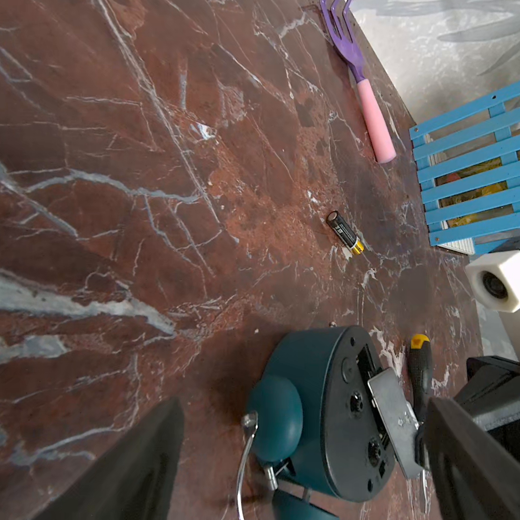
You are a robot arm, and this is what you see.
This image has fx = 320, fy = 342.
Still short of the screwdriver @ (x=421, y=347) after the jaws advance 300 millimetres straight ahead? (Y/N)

N

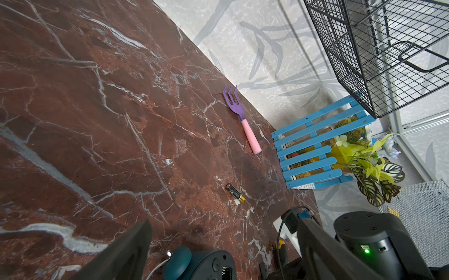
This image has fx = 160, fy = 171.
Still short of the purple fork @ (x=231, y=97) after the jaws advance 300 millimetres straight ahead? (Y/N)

Y

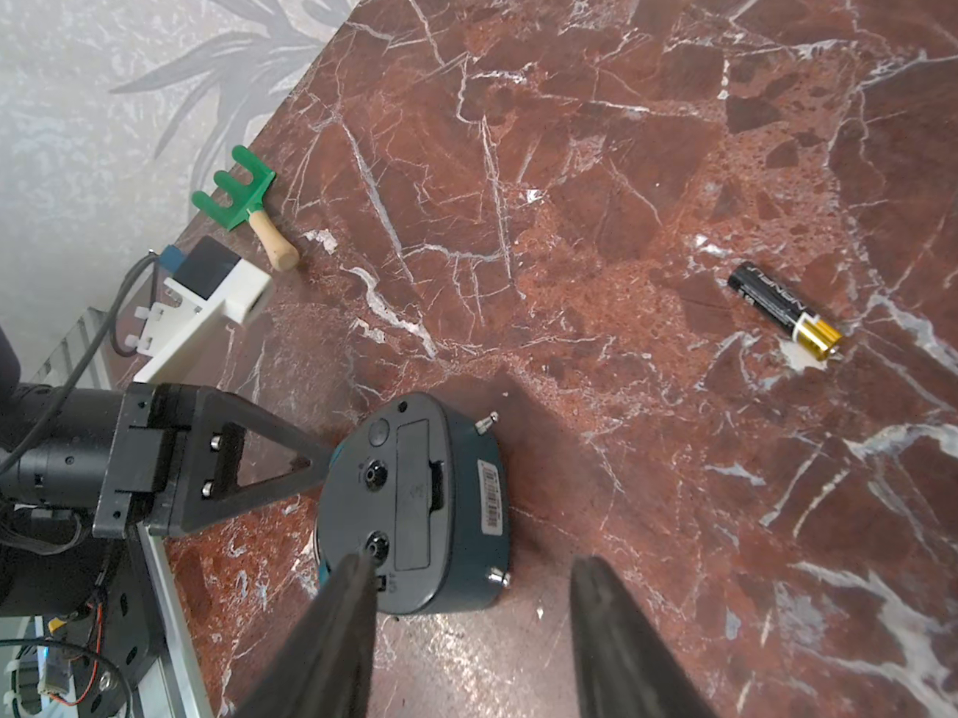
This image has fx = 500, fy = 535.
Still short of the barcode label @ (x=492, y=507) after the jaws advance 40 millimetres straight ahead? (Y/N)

Y

